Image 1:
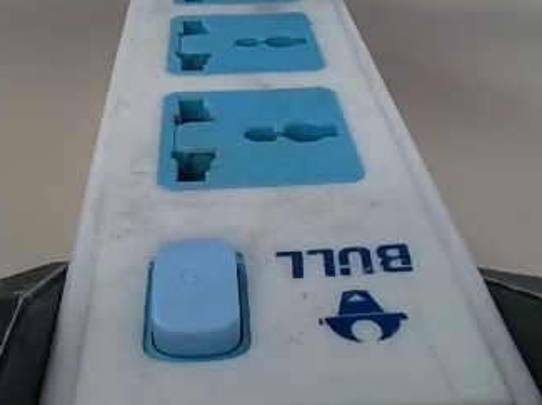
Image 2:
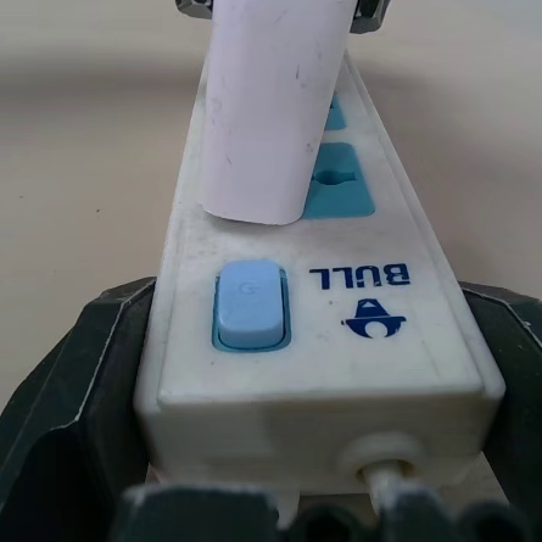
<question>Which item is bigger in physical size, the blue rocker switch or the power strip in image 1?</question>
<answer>The power strip.</answer>
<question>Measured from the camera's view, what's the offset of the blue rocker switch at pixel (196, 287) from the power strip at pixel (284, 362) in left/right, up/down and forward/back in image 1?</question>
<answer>1cm left, 1cm up, 1cm forward.</answer>
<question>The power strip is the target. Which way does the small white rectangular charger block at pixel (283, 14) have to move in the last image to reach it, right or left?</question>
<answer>Right.</answer>
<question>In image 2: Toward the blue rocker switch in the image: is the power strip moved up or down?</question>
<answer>Up.</answer>
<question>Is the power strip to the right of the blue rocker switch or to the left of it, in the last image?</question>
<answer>Right.</answer>
